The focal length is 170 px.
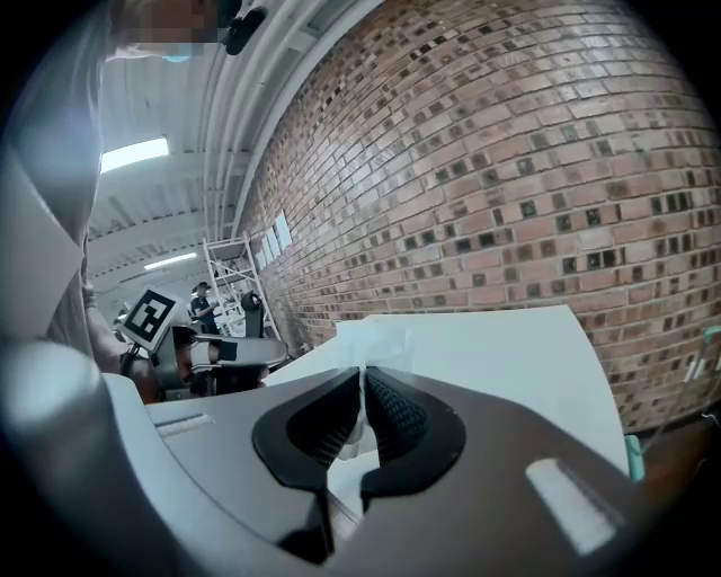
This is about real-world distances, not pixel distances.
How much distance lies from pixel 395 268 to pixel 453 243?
259mm

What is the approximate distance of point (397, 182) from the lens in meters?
0.59

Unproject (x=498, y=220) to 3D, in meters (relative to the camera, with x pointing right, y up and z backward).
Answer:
(0.403, 0.190, -0.411)

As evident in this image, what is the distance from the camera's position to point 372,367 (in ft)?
0.34

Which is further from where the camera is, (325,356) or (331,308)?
(331,308)

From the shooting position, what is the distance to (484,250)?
1.526 ft

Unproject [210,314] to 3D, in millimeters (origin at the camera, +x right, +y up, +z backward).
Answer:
(-2729, -554, -2368)

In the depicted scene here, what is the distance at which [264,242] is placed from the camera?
1780 mm

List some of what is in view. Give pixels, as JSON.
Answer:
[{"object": "thin white tissue", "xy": [382, 342]}]

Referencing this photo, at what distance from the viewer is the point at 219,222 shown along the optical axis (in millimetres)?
2620

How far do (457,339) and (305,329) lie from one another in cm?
147.7

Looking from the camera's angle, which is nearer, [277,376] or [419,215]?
[277,376]

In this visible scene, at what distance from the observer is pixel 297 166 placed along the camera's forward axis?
979mm

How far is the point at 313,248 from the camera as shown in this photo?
3.602 ft

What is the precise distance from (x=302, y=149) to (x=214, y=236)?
3.52 metres

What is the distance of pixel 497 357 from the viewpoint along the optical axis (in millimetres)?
294

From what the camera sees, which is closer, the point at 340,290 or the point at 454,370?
the point at 454,370

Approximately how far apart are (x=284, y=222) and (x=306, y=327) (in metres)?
0.98
